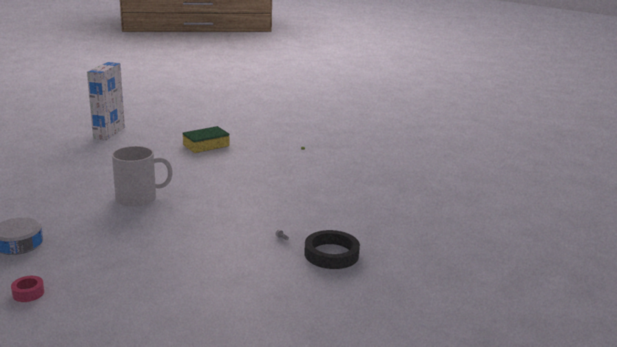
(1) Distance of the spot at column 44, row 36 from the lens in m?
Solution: Approx. 2.72 metres.
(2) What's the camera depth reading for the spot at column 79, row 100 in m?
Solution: Approx. 2.00 metres.
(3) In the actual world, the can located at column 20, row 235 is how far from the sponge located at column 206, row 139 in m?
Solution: Approx. 0.57 metres.
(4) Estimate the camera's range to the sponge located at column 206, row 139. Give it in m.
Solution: Approx. 1.67 metres.
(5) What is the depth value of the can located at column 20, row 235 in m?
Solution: Approx. 1.20 metres.
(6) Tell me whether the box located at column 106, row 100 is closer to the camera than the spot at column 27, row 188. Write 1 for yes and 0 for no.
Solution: 0
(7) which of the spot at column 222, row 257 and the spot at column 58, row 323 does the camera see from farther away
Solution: The spot at column 222, row 257.
